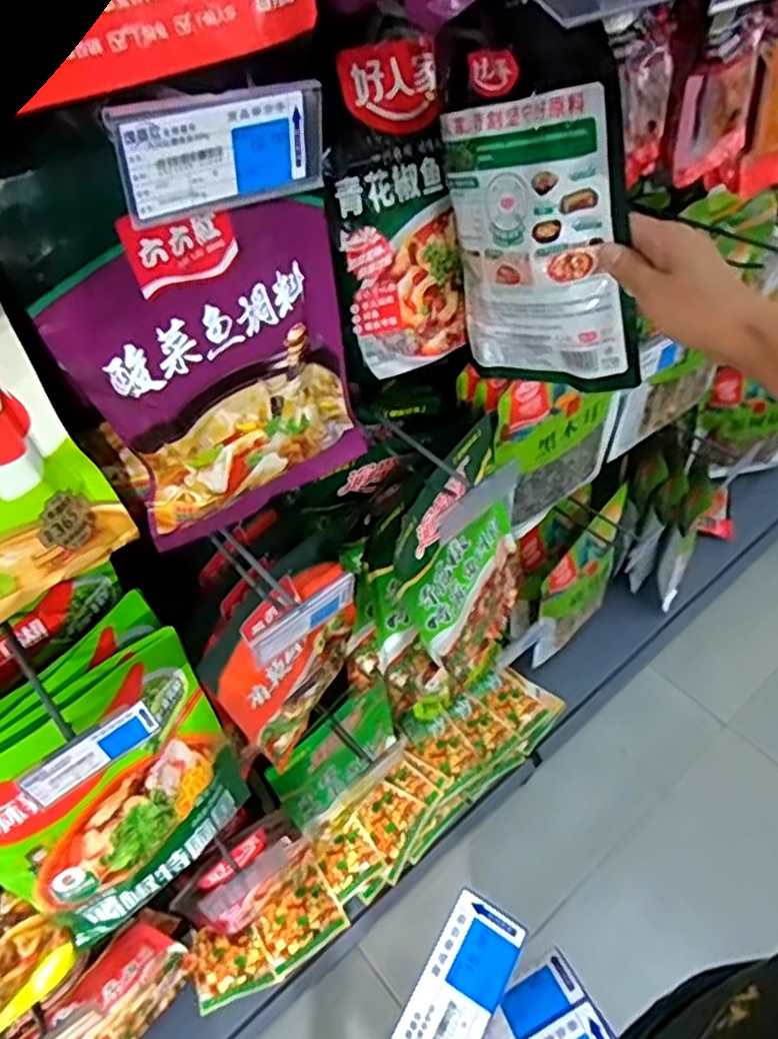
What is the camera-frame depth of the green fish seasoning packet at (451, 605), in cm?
82.6
